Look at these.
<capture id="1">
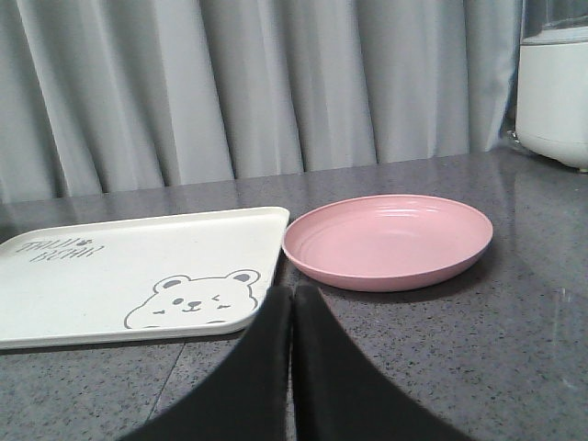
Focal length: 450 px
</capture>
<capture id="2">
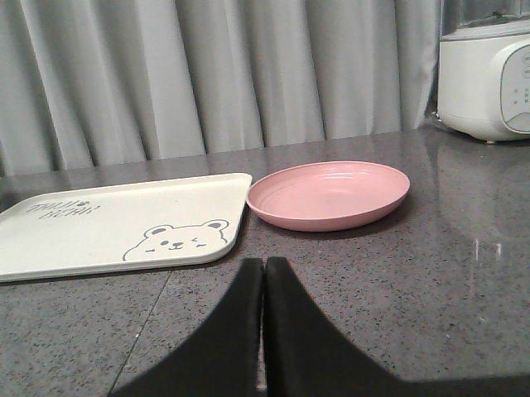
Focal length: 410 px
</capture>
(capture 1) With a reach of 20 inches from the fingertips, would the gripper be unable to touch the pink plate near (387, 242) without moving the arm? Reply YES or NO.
NO.
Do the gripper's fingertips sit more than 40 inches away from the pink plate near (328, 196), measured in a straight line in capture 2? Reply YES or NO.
NO.
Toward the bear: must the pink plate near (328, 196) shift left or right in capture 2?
left
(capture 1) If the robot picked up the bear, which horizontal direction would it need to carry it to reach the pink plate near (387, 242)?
right
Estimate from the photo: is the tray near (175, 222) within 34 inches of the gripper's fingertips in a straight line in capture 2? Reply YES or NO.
YES.
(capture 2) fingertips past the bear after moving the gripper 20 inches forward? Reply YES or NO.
YES.
